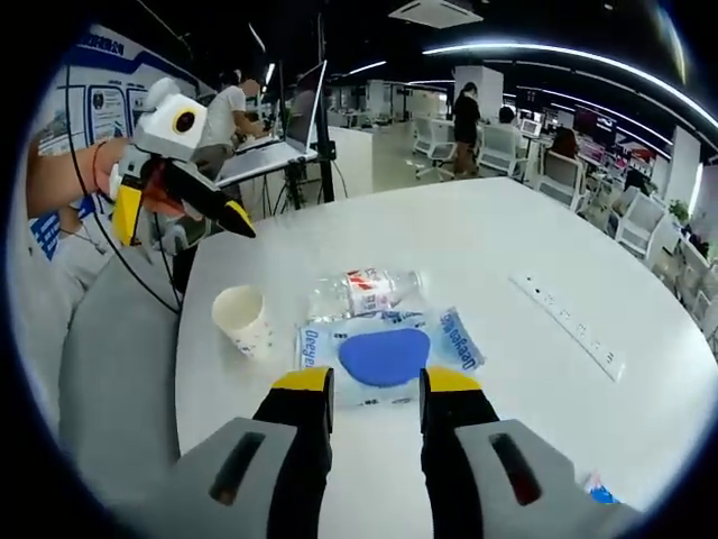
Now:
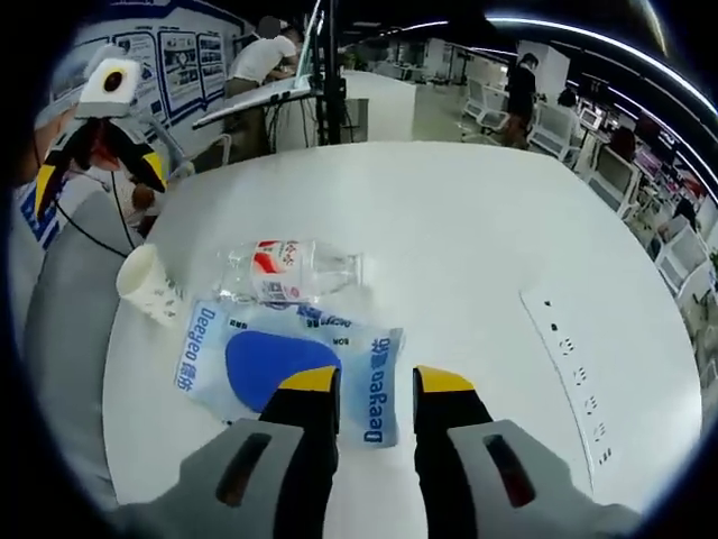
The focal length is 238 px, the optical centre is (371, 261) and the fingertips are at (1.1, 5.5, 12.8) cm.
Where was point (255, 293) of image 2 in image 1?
[351, 309]
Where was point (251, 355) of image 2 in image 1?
[365, 351]
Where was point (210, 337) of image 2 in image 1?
[321, 350]
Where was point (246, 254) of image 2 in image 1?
[339, 282]
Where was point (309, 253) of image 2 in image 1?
[384, 274]
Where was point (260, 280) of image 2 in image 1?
[360, 296]
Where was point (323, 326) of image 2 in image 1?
[405, 319]
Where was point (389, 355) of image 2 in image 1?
[455, 321]
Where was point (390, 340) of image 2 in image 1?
[451, 314]
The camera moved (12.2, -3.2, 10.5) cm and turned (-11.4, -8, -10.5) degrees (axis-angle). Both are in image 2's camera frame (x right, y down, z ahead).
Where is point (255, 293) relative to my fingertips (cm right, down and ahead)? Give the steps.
Same point in image 1: (351, 309)
Lens distortion: too large to triangulate
Depth ≈ 20.4 cm
Right of the camera ≈ -11.1 cm
Down from the camera ≈ 3.1 cm
From the fingertips = (right, down, depth) − fingertips = (-11.1, 3.1, 20.4) − (1.1, 5.5, 12.8) = (-12.2, -2.4, 7.6) cm
Would the fingertips close on that exact spot? no
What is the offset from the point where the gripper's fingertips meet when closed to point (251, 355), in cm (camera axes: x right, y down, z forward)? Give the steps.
Same point in image 1: (365, 351)
Lens distortion: too large to triangulate
Depth ≈ 18.0 cm
Right of the camera ≈ -10.7 cm
Down from the camera ≈ 8.4 cm
From the fingertips = (right, down, depth) − fingertips = (-10.7, 8.4, 18.0) − (1.1, 5.5, 12.8) = (-11.8, 2.9, 5.2) cm
Would the fingertips close on that exact spot? no
